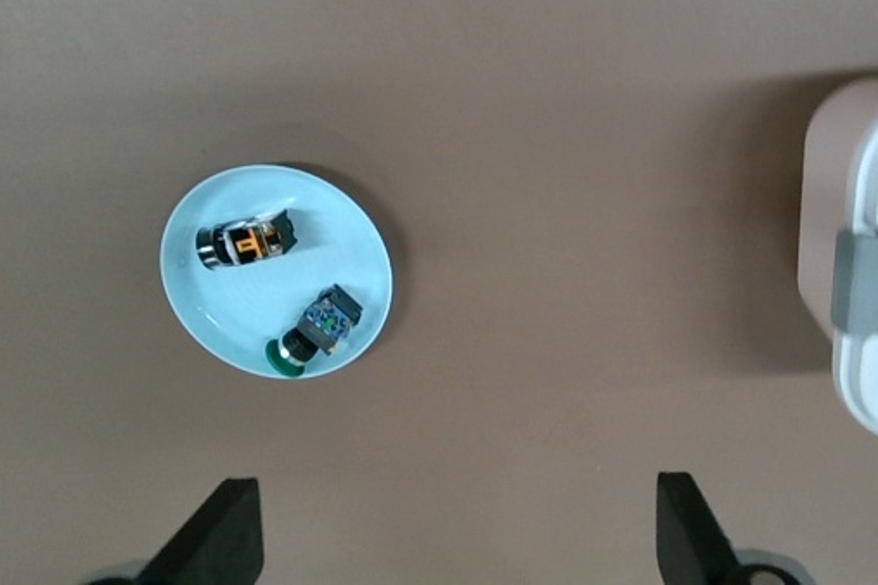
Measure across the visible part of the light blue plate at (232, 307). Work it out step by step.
Actual size ≈ 18.5 cm
Edges: (161, 270), (390, 270)
Size in pixels = 390 - 161 = 229 px
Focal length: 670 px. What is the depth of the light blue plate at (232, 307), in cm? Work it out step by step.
Distance from the camera = focal length · actual size / size in pixels = 670 · 18.5 / 229 = 54.1 cm
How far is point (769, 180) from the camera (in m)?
0.521
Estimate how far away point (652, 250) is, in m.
0.541
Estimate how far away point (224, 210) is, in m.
0.531
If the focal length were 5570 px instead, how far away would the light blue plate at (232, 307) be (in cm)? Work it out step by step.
Distance from the camera = focal length · actual size / size in pixels = 5570 · 18.5 / 229 = 450.0 cm
